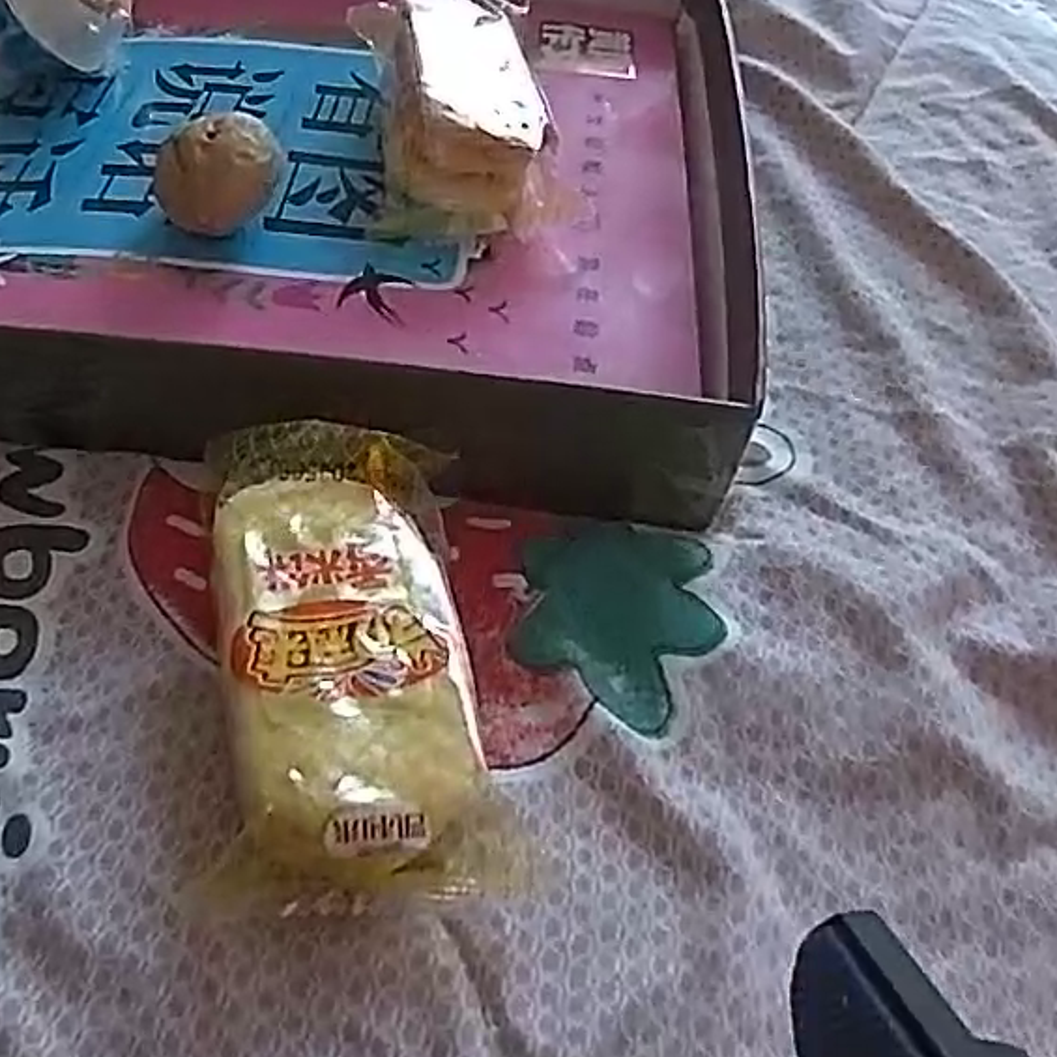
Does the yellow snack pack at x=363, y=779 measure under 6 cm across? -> yes
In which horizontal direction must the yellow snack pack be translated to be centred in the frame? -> right
